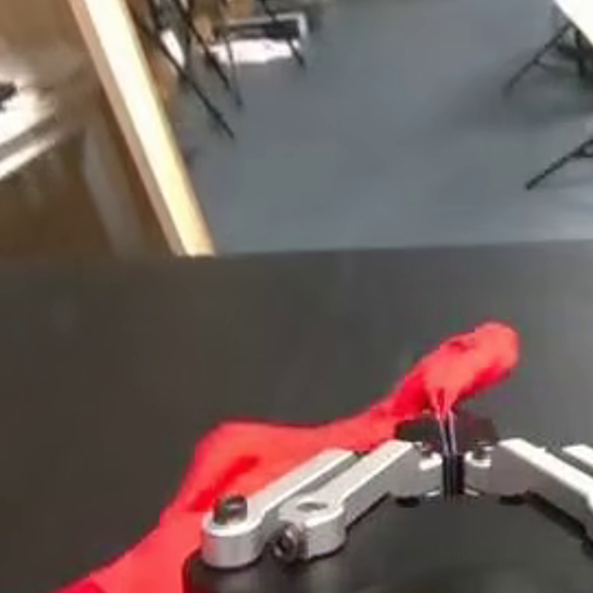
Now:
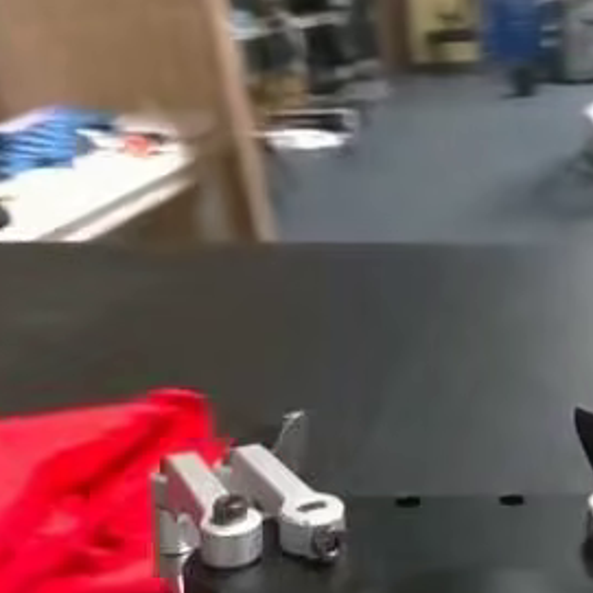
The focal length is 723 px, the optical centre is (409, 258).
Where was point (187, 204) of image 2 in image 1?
[71, 158]
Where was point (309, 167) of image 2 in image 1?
[256, 83]
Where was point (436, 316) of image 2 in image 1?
[259, 410]
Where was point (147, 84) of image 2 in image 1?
[13, 15]
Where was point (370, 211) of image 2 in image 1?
[326, 127]
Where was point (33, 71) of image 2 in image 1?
out of view
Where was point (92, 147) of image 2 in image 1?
out of view
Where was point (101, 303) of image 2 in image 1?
out of view
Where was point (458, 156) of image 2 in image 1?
[418, 58]
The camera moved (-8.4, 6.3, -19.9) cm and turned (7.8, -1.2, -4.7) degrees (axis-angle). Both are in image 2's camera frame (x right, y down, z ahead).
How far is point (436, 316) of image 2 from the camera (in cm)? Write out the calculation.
In image 1: (259, 410)
Lens distortion: small
Corrected for the turn = (259, 410) rotated by (-7.8, 1.2, 4.7) degrees = (253, 503)
Disparity in y = 503 - 316 = 187 px
Pixels from centre = 503 - 258 = 245 px
Depth = (focal length * move down - pixels from centre * move ahead) / disparity = (723 * 6.3 - 245 * (-19.9)) / 187 = (4554.9 - (-4875.5)) / 187 = 9430.4 / 187 = 50.4 cm
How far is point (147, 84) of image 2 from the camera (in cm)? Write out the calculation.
In image 1: (13, 15)
Lens distortion: small
Corrected for the turn = (13, 15) rotated by (-7.8, 1.2, 4.7) degrees = (63, 93)
Disparity in x = 63 - 147 = -84 px
Pixels from centre = 63 - 409 = -346 px
Depth = (focal length * move right - pixels from centre * move ahead) / disparity = (723 * (-8.4) - (-346) * (-19.9)) / (-84) = (-6073.2 - 6885.4) / (-84) = -12958.6 / (-84) = 154.3 cm
